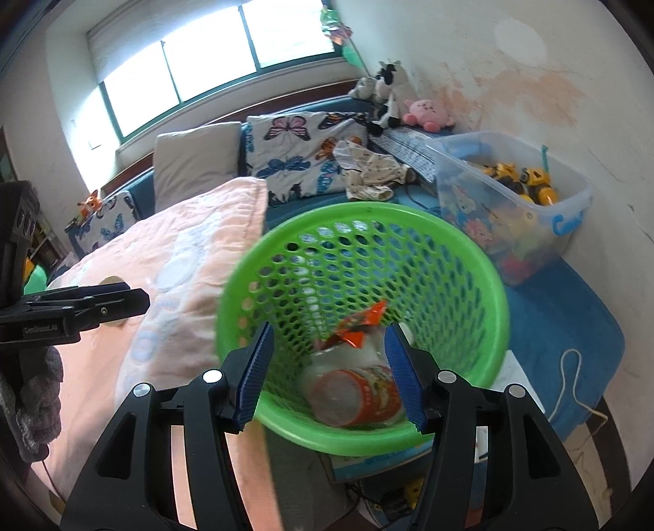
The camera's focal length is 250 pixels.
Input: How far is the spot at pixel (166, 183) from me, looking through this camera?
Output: 1033 mm
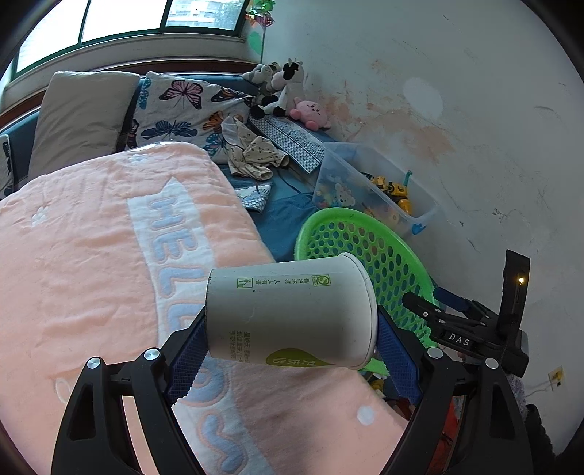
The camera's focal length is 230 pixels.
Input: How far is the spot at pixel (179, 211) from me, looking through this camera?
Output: 275 mm
